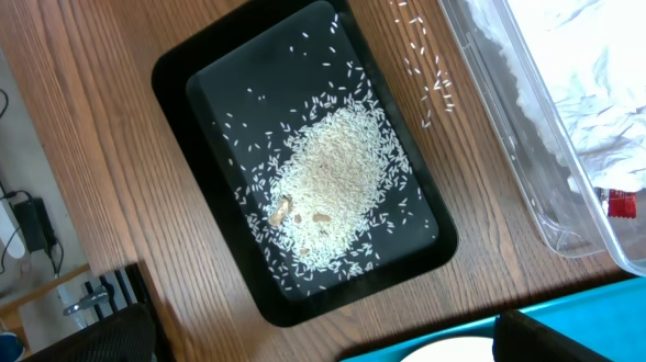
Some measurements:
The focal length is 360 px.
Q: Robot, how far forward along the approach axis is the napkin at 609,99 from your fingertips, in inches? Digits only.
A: 7.7
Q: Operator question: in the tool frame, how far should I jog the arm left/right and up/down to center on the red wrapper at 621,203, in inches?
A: right 8.3, down 1.6
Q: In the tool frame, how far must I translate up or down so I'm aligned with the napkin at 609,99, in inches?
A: up 1.0
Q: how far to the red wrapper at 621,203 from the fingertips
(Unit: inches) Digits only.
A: 10.5
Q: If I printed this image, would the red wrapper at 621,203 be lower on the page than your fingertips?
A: no
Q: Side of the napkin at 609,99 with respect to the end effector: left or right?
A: right
